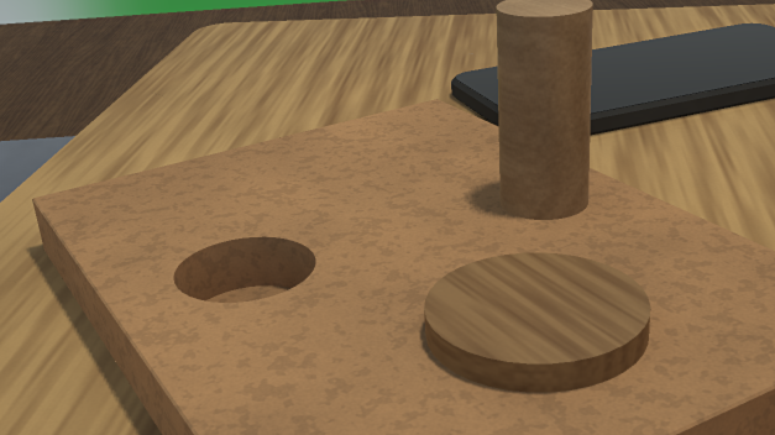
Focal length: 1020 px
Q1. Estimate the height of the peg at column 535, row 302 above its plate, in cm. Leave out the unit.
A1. 0.7

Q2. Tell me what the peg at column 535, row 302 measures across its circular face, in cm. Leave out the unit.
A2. 4.7

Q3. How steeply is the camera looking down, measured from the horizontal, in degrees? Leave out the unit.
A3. 24

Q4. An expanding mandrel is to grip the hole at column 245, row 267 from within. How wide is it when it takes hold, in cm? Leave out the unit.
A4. 3.5

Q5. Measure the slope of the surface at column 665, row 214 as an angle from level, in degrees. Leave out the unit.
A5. 0

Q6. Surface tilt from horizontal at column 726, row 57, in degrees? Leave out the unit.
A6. 0

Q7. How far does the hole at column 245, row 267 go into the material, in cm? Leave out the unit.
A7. 1.5

